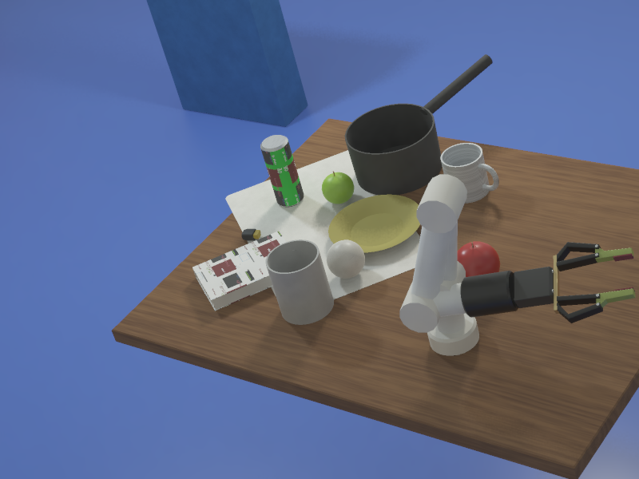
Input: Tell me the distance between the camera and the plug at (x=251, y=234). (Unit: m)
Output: 2.70m
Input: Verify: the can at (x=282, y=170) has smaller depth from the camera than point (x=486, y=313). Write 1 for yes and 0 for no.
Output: 0
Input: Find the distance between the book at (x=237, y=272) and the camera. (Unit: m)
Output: 2.60m
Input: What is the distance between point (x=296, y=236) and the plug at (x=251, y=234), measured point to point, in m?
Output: 0.09m
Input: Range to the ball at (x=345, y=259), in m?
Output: 2.51m
